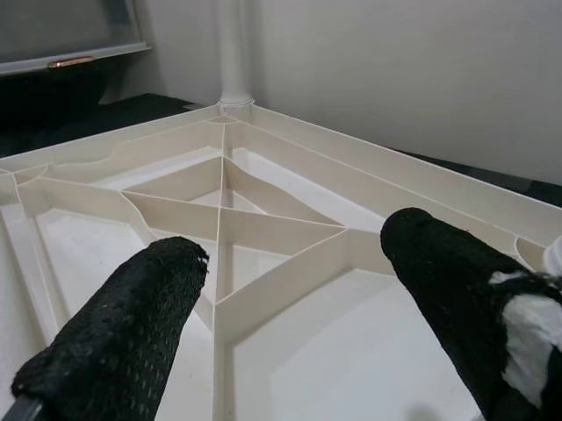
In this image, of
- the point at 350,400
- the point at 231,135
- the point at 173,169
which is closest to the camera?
the point at 350,400

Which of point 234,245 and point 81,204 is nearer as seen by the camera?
point 234,245

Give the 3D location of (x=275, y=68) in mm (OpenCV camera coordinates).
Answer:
(-17, -205, 523)

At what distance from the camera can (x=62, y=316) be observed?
0.214 m

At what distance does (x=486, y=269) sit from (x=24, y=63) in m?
0.667

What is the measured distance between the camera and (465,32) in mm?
379

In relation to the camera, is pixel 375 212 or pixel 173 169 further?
pixel 173 169

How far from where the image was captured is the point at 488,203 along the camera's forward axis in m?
0.264

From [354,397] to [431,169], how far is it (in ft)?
0.661

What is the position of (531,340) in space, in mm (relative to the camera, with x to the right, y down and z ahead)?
(39, 21, 56)

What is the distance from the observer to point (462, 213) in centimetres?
25.0

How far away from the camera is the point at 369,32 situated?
0.432 m

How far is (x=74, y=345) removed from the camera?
5.6 centimetres

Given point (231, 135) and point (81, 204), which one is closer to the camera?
point (81, 204)

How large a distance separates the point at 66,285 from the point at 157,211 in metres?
0.080

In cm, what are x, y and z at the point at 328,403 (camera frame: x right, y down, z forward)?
(2.0, 9.2, 16.8)

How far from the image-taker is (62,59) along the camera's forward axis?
1.822 ft

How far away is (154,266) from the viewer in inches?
3.03

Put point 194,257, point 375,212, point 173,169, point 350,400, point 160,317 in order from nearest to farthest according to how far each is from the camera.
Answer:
point 160,317 → point 194,257 → point 350,400 → point 375,212 → point 173,169

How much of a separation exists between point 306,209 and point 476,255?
0.211 m

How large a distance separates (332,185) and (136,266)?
270 millimetres

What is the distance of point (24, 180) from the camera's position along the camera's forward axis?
13.87 inches

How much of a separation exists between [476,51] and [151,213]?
367 mm
